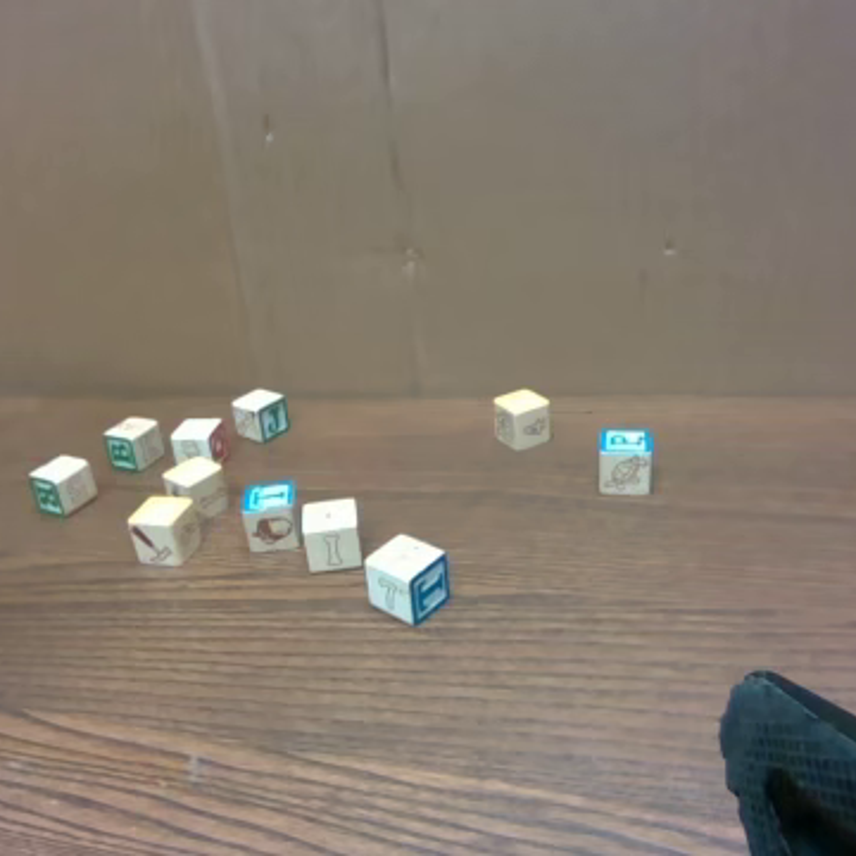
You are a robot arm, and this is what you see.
Gripper tips nearest to the bee cube near (165, 521) or the printed cube near (407, 562)?
Answer:
the printed cube
